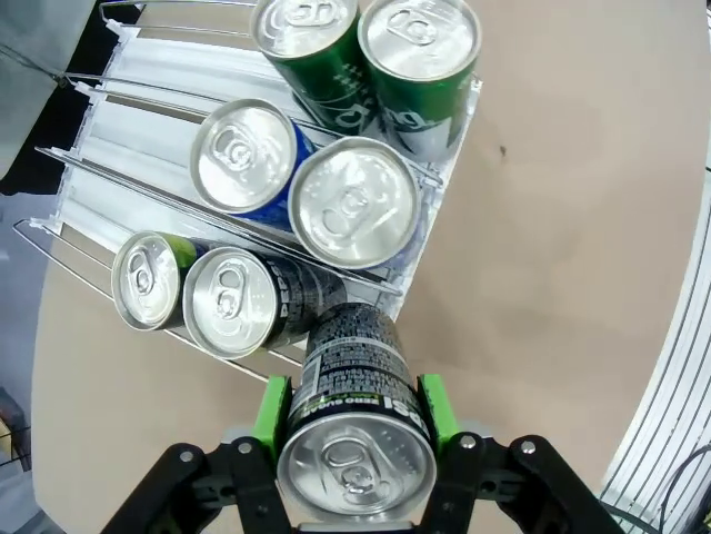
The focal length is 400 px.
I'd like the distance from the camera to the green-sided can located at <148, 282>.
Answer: 0.191m
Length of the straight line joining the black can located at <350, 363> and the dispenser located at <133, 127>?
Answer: 0.334m
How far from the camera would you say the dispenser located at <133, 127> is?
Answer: 0.327m
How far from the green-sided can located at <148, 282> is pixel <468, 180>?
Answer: 0.225m
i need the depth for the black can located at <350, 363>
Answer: 0.135m
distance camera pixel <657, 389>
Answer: 0.376m
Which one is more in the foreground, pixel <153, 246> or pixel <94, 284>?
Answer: pixel <153, 246>
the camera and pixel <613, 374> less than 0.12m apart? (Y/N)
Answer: N
